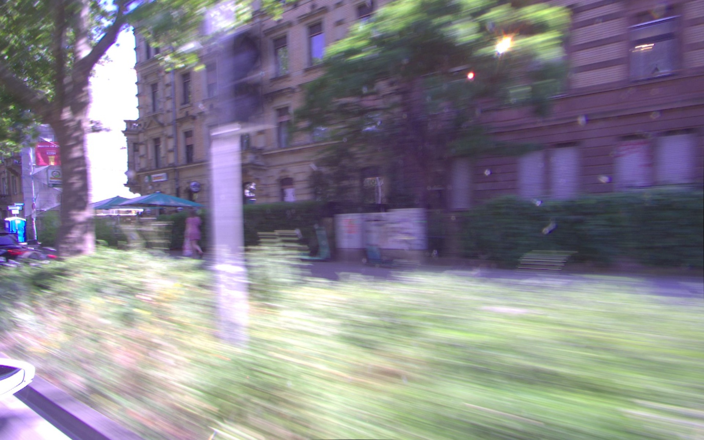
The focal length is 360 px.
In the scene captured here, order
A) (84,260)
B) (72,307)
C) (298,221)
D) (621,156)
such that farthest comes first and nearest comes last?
(621,156) → (298,221) → (84,260) → (72,307)

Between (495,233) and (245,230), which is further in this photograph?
(245,230)

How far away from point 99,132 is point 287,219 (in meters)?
5.57

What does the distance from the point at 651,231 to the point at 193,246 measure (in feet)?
43.0

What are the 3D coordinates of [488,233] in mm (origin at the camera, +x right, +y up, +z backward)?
(3346, -146, -8873)

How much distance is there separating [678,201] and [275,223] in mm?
10431

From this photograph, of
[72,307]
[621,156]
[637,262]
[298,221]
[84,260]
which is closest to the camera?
[72,307]

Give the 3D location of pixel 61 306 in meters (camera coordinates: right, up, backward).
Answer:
(-4.25, -1.12, -5.25)

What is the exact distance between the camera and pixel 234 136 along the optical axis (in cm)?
308

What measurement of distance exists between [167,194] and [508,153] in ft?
64.9

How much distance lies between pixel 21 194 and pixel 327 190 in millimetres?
45760

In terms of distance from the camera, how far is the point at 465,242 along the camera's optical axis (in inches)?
362

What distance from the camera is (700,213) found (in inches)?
269

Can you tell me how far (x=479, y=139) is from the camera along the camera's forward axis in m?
8.15

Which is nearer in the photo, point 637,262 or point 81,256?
point 81,256

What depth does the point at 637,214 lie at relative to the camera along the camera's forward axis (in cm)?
728

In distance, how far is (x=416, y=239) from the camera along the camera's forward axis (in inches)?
376

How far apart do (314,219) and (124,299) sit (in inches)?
271

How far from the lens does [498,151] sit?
895cm

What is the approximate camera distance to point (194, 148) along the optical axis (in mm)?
27533

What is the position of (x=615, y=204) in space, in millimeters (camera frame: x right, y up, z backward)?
(5461, 441, -7462)

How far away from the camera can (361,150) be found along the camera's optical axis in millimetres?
14245

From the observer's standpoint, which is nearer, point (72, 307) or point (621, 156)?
point (72, 307)
